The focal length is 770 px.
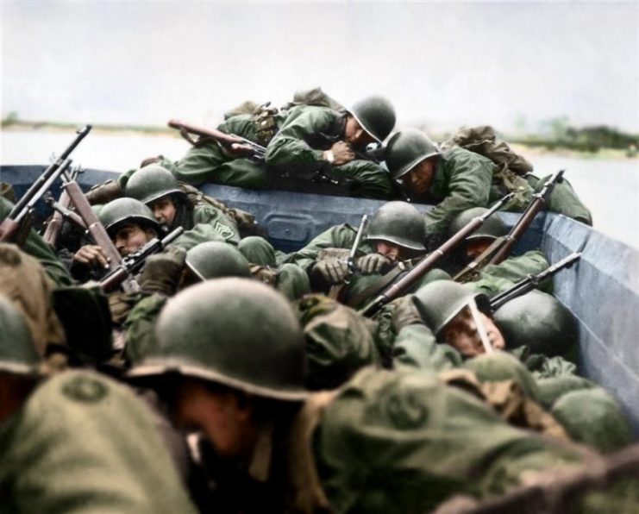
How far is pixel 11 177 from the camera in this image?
6398 mm

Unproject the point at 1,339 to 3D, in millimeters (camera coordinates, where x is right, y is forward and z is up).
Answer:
(-777, 1879, -201)

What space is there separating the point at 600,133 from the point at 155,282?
7.60ft

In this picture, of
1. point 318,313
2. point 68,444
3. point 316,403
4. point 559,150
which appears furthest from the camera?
point 559,150

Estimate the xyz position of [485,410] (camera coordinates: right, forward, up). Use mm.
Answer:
(360, 1675, -333)

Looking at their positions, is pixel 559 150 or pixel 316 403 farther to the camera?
pixel 559 150

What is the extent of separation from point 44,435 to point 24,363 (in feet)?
1.80

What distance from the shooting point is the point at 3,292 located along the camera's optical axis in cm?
250

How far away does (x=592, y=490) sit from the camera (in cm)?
131

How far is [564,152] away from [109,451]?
3.85 meters

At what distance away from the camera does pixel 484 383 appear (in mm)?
2146

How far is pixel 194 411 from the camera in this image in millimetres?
1843

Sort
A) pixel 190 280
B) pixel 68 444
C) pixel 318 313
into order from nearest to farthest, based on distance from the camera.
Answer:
pixel 68 444
pixel 318 313
pixel 190 280

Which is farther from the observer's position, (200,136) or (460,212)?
(200,136)

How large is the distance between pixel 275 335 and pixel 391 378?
1.23 feet

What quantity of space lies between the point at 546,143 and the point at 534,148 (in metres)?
0.80

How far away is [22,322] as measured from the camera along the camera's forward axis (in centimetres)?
199

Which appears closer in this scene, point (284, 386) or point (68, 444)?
point (68, 444)

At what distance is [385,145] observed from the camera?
20.2 ft

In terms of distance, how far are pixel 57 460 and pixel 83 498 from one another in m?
0.10

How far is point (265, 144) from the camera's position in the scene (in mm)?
6355

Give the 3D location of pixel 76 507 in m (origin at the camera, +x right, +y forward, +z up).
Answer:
(-0.41, 1.29, -0.42)

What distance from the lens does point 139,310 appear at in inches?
119
